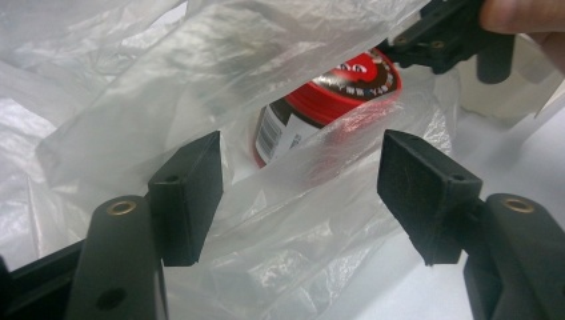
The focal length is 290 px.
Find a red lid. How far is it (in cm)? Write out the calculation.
Location: (347, 83)
Opposite edges: (333, 68), (352, 108)
Span in the image = √((352 − 333)² + (108 − 68)²) = 44 px
Actual span ≈ 2.1 cm
Depth = focal length × actual span ÷ span in the image = 290 × 2.1 ÷ 44 = 13.8 cm
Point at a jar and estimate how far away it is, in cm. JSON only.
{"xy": [313, 114], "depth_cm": 13.8}
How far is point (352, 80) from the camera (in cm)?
13.6
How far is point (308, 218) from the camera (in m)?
0.166
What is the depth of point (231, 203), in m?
0.160
